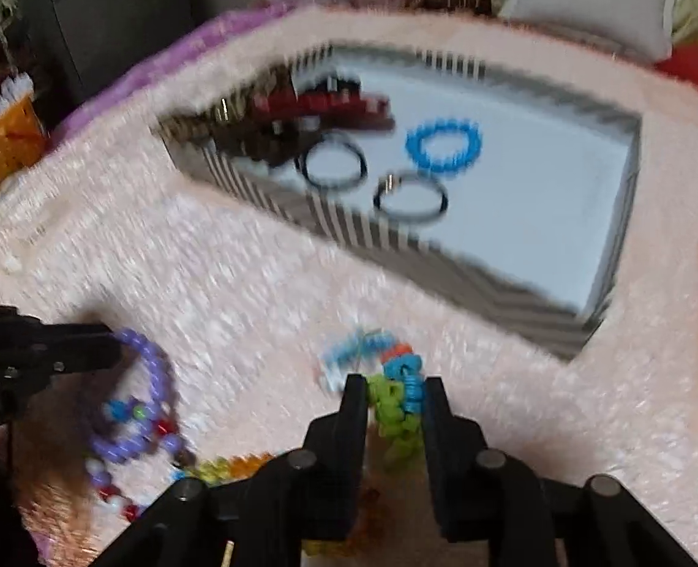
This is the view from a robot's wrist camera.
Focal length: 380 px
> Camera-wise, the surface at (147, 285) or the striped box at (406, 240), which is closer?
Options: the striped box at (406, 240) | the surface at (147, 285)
the striped box at (406, 240)
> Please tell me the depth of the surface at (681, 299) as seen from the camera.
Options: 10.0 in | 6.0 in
6.0 in
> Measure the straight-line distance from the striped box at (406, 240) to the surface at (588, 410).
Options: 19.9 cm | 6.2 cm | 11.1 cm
11.1 cm
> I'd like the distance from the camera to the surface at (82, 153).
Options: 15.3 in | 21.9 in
15.3 in
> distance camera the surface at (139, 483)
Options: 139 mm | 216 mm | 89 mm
139 mm
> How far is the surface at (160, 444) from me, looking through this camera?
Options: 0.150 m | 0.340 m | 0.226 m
0.150 m
